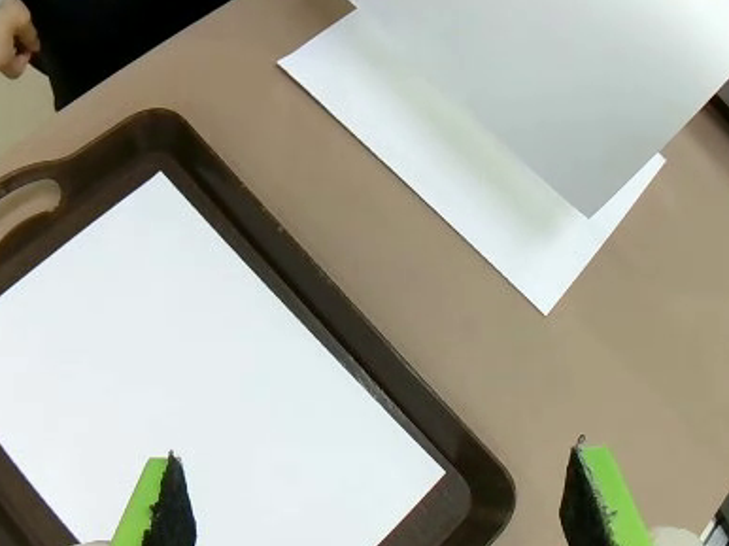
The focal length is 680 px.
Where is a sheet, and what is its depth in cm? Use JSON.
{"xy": [471, 180], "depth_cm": 54.0}
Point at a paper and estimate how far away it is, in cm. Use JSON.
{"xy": [144, 344], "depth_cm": 44.1}
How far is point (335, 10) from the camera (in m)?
0.576
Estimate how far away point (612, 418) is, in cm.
49.4
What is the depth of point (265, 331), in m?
0.461
